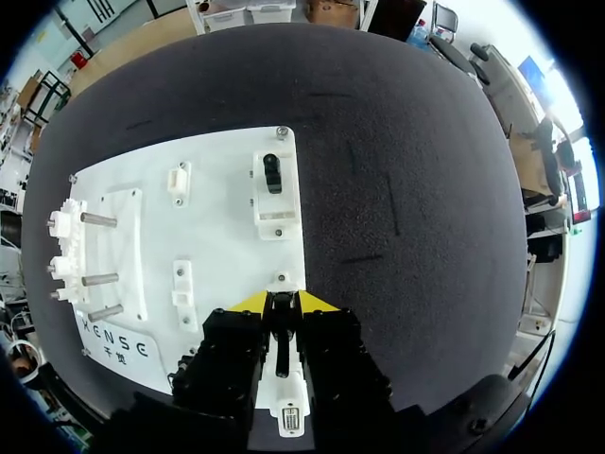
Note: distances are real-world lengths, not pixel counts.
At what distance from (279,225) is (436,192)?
0.160 m

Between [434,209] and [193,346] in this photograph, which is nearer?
[193,346]

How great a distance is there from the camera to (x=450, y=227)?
160mm

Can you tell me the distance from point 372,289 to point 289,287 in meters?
0.070

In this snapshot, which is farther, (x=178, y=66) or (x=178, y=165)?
(x=178, y=66)

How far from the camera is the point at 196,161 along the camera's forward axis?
14.8 cm

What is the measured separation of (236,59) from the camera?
174mm

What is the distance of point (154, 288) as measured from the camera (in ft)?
0.436

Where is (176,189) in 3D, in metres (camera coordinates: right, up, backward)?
(-0.087, 0.024, -0.133)

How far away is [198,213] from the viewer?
143 millimetres

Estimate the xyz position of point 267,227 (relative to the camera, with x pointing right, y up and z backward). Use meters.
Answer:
(-0.016, -0.004, -0.139)

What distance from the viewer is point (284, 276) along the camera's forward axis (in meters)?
0.139

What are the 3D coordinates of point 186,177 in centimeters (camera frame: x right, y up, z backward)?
(-8.4, 3.5, -14.3)

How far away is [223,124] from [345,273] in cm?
16.7

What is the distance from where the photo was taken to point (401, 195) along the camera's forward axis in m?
0.160

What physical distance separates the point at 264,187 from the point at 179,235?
7.9 cm

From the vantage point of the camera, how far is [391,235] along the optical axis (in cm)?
15.5

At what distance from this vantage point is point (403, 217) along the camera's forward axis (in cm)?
15.8

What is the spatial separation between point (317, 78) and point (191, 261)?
0.213m

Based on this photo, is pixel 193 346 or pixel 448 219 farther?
pixel 448 219

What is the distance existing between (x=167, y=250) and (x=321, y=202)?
130 millimetres
